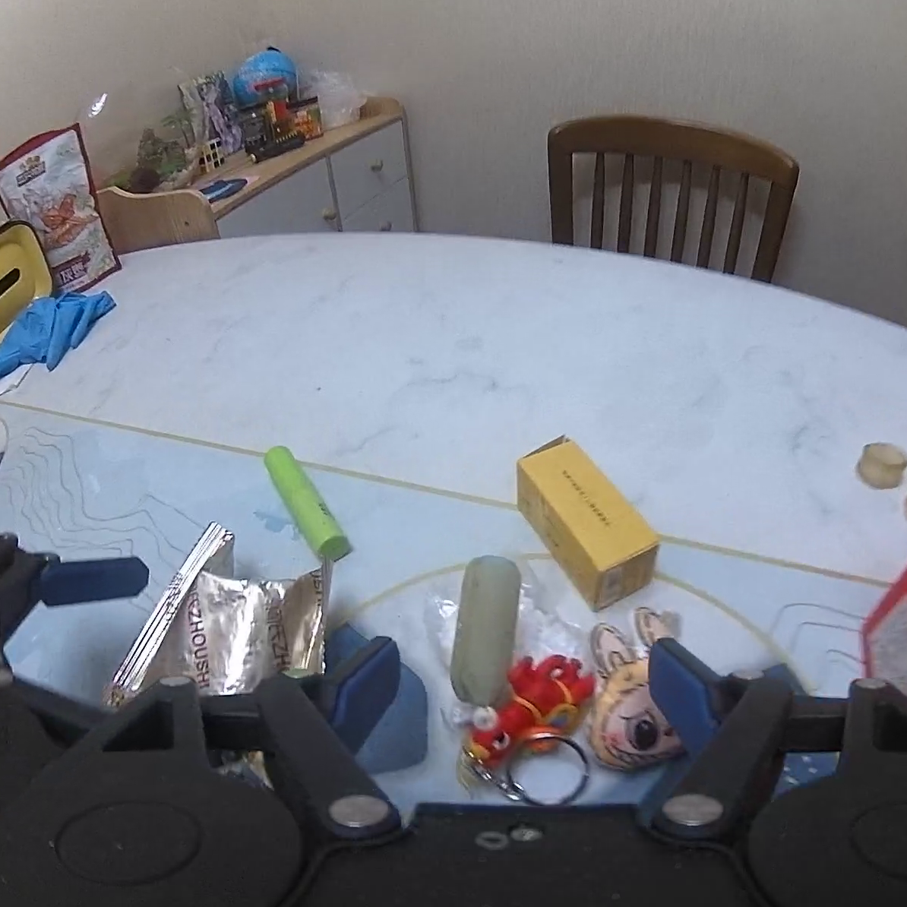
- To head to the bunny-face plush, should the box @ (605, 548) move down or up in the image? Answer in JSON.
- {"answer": "down"}
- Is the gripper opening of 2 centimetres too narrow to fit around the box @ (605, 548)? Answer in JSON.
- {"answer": true}
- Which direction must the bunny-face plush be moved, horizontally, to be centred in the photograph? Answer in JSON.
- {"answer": "left"}
